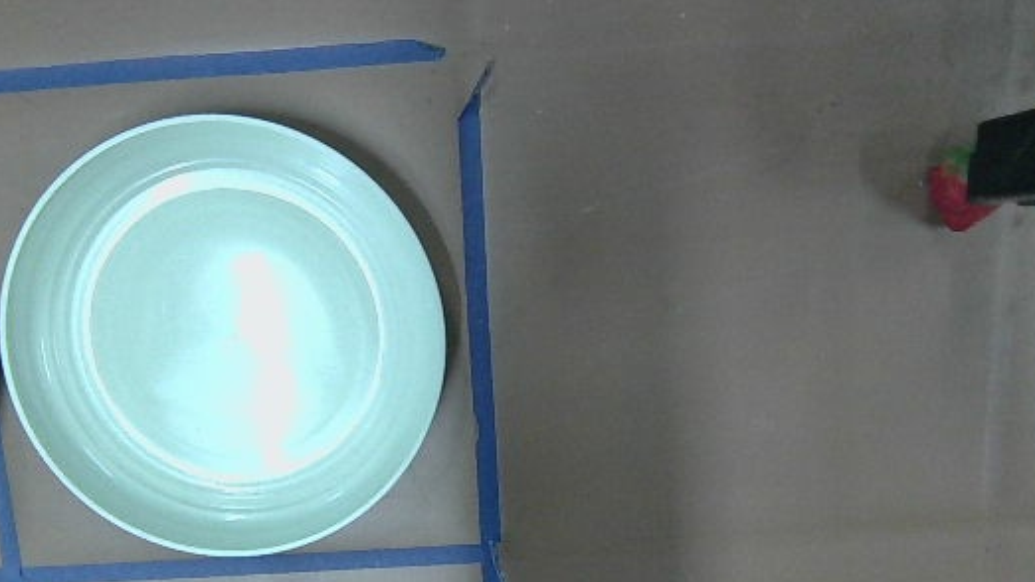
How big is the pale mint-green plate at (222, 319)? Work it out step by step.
Real size ≈ 19.4 cm
Edges: (0, 334), (444, 334)
Size in the image = 444 − 0 = 444 px
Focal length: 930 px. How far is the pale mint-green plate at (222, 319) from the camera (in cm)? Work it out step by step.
Depth = focal length × real size ÷ size in the image = 930 × 19.4 ÷ 444 = 40.6 cm
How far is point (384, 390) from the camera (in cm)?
42.3
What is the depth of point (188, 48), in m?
0.403
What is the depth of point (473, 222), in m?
0.418
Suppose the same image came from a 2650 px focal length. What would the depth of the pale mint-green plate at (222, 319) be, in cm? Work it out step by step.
Depth = focal length × real size ÷ size in the image = 2650 × 19.4 ÷ 444 = 115.8 cm
